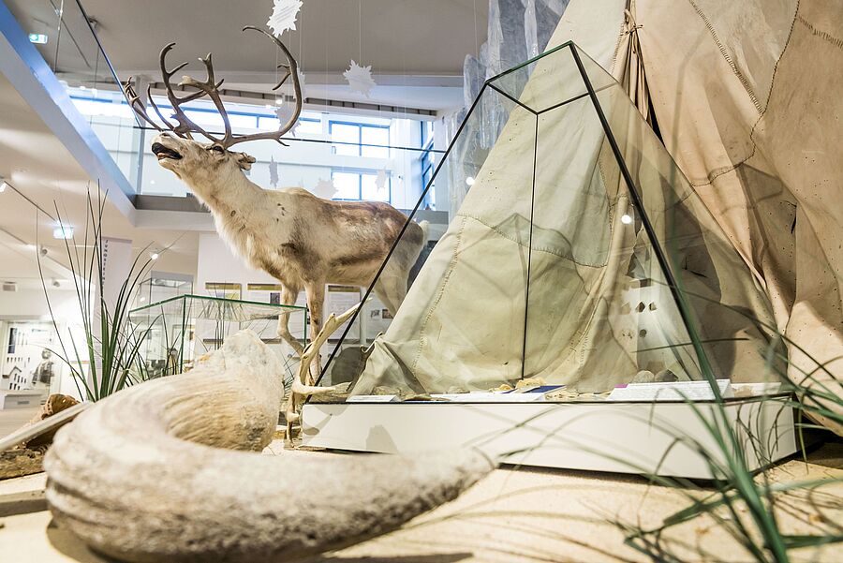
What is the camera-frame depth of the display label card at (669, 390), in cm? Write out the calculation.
Opposite edges: (609, 395), (730, 389)
Actual size across the line of sight: about 26.7 cm
Apparent size = sqrt((730 - 609)^2 + (395 - 389)^2) = 121 px
Focal length: about 520 px
Distance = focal length * actual size / apparent size = 520 * 26.7 / 121 = 114.7 cm
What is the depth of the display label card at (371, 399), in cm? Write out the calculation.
Opposite edges: (346, 399), (398, 399)
Actual size across the line of sight: about 16.4 cm
Apparent size = 398 - 346 = 52 px
Distance = focal length * actual size / apparent size = 520 * 16.4 / 52 = 164.0 cm
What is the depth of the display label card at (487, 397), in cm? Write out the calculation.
Opposite edges: (431, 396), (542, 396)
Actual size across the line of sight: about 29.7 cm
Apparent size = 542 - 431 = 111 px
Distance = focal length * actual size / apparent size = 520 * 29.7 / 111 = 139.1 cm
